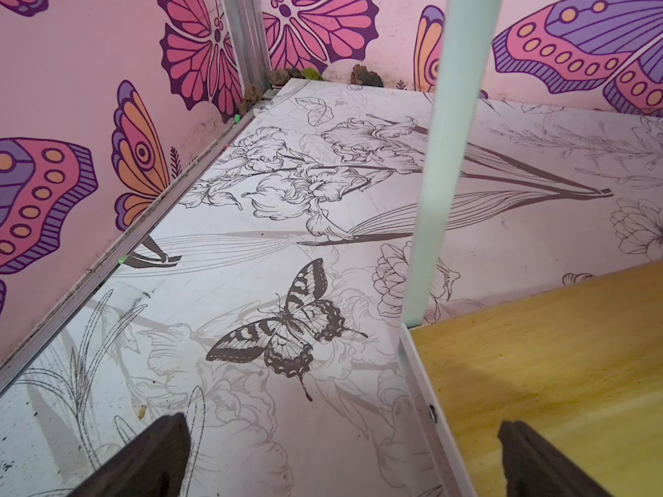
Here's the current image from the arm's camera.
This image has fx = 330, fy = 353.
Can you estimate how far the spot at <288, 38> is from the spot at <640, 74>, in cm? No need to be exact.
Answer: The distance is about 39 centimetres.
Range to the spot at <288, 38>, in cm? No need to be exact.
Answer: Its depth is about 43 centimetres.
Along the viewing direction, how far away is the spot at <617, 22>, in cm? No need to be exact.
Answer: Estimated at 30 centimetres.
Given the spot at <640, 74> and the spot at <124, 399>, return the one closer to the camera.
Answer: The spot at <124, 399> is the nearer one.
